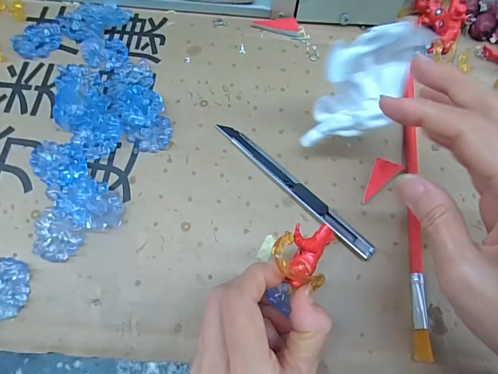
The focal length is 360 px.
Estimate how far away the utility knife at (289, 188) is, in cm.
25.3
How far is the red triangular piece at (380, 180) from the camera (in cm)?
26.0
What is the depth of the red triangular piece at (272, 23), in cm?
31.4
